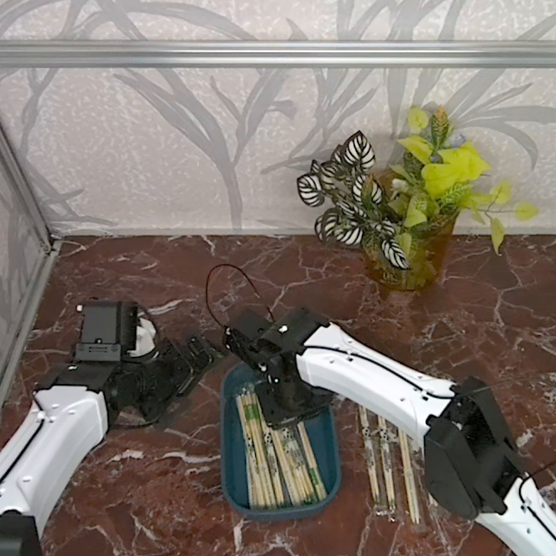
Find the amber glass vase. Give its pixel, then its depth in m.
(423, 249), 1.184 m
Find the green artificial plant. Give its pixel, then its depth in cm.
(411, 208), 96.9 cm
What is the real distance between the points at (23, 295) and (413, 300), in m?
0.747
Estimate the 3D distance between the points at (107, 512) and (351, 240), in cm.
54.7
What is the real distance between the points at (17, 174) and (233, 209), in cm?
39.7
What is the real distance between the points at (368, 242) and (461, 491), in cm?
46.9
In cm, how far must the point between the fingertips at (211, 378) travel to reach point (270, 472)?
16.7
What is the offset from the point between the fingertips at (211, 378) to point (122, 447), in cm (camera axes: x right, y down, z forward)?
-14.7, 11.5, 6.9
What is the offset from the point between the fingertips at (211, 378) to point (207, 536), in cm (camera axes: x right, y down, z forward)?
-0.2, 21.7, -1.7
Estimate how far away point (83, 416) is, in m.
0.578
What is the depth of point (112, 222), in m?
1.257
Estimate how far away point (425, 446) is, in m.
0.602
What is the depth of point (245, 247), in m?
1.212
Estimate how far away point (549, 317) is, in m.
1.106
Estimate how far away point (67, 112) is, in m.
1.055
